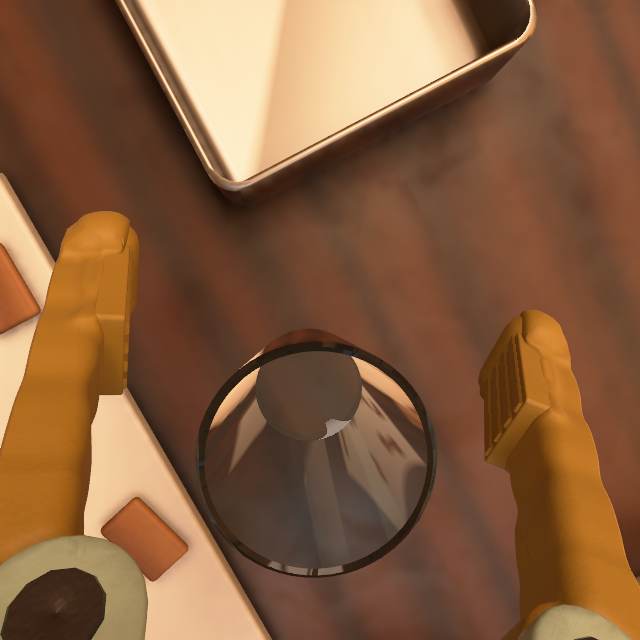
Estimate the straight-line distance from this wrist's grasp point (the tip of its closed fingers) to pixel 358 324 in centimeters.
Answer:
6.1

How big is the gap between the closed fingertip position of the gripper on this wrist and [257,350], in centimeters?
6.6

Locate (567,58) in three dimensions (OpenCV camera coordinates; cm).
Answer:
(9.9, -10.5, 19.1)

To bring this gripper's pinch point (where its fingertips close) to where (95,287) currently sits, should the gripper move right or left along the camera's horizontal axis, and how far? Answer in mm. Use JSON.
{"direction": "left", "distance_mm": 47}

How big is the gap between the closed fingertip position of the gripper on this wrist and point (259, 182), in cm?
5.0

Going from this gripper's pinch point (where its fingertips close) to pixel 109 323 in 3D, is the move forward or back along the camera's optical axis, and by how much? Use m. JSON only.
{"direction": "back", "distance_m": 0.043}

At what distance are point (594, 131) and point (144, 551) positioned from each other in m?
0.244

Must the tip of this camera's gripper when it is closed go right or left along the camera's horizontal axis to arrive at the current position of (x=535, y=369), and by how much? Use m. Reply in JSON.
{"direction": "right", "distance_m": 0.051}

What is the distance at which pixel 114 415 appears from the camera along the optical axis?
0.604 ft

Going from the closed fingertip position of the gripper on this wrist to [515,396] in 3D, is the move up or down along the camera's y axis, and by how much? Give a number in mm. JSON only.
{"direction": "down", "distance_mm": 22}

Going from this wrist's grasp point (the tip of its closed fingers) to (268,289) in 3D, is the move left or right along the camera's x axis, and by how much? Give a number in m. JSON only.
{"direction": "left", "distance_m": 0.022}

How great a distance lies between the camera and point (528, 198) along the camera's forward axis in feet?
0.638

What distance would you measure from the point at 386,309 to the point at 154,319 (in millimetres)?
94

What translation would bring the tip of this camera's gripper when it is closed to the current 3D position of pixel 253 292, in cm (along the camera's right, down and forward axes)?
(-2.8, -0.7, 5.6)

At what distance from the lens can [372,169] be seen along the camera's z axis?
0.625 ft

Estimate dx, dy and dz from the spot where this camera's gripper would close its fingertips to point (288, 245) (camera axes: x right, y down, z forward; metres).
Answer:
(-0.014, -0.026, 0.056)

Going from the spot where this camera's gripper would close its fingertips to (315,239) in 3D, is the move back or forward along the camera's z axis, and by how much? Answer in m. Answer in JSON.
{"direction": "forward", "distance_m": 0.056}

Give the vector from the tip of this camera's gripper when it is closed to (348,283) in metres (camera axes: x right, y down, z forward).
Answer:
(0.010, -0.011, 0.058)

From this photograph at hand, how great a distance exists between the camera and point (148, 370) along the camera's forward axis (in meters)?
0.192
